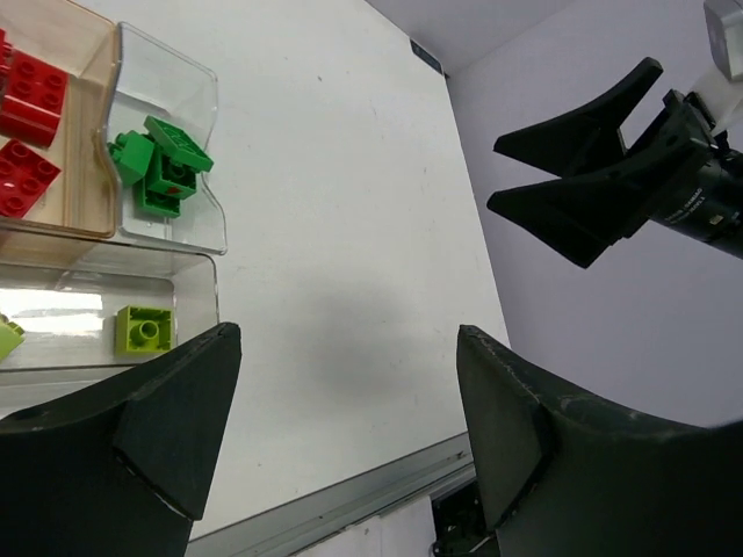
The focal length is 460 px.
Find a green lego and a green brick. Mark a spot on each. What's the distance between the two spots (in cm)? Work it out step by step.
Green lego: at (168, 136), depth ~ 33.4 cm
Green brick: at (132, 150), depth ~ 32.9 cm
Difference in the image plane ~ 2.7 cm
Depth difference = 33.4 - 32.9 = 0.5 cm
Straight-line distance = sqrt(difference in the image plane**2 + depth difference**2) = sqrt(2.7**2 + 0.5**2) = 2.7 cm
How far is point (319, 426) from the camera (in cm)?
43.7
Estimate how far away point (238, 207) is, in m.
0.435
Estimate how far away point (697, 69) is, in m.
0.704
